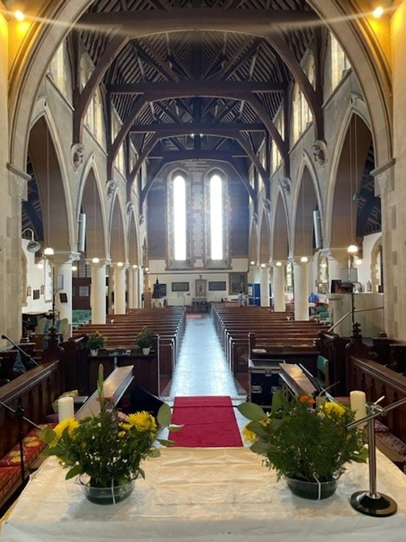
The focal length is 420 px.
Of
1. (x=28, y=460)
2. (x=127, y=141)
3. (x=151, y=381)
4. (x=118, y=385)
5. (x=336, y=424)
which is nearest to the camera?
(x=336, y=424)

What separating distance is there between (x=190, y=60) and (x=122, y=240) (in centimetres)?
809

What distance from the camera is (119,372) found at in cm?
502

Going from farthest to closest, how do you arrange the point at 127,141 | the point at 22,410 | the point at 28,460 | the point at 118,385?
1. the point at 127,141
2. the point at 118,385
3. the point at 28,460
4. the point at 22,410

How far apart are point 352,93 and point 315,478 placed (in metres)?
8.92

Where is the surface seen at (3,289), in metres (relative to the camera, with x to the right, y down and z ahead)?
(-2.97, 0.28, 6.26)

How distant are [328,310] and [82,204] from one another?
415 inches

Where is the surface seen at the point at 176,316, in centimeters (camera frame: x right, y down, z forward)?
(-98, 168, 1545)

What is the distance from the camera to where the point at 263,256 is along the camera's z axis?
2217cm

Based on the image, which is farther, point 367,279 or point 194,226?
point 194,226

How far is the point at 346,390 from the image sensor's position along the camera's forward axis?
18.6 ft

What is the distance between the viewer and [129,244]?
2042 centimetres

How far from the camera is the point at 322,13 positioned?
7039 mm

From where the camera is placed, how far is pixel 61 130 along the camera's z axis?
32.5 feet

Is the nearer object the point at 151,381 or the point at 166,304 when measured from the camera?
the point at 151,381

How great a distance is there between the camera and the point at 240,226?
29.4 m

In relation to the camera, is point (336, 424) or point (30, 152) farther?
point (30, 152)

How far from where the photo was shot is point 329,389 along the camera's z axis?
561 cm

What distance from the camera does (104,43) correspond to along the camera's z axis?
12672 mm

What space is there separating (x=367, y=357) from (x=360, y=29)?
497 centimetres

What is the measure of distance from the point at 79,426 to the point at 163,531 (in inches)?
21.2

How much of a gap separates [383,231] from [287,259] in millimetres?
10990

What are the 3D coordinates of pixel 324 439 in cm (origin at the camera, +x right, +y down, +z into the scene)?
(48, 67, 167)
